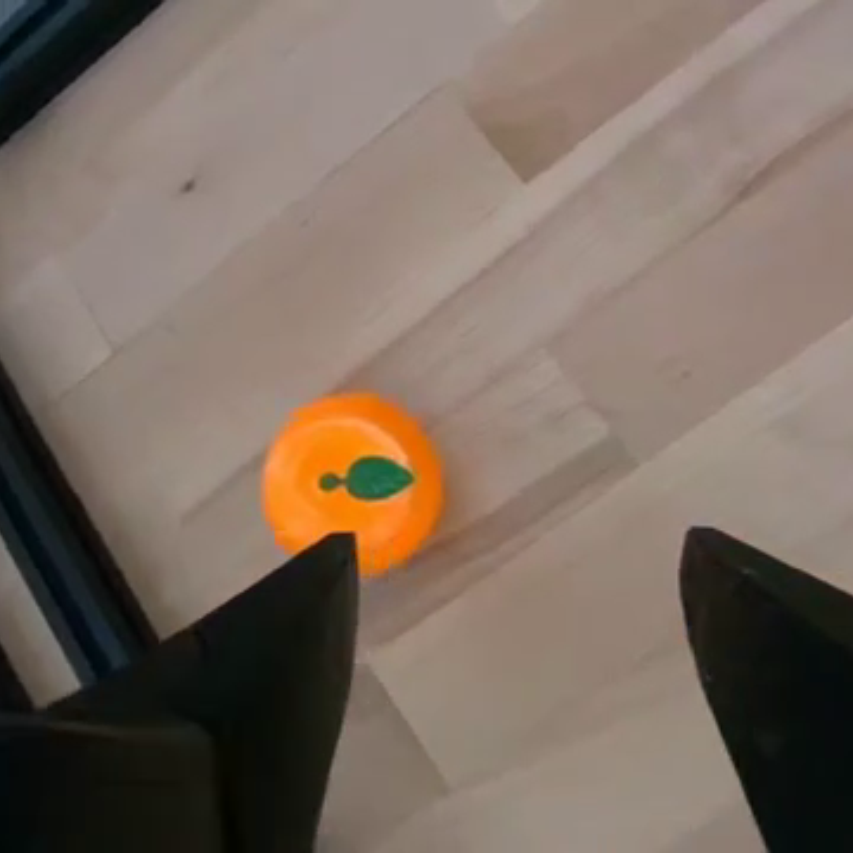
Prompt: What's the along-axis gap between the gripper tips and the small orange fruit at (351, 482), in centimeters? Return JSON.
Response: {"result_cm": 8.5}

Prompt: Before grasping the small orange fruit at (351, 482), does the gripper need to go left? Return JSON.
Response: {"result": true}

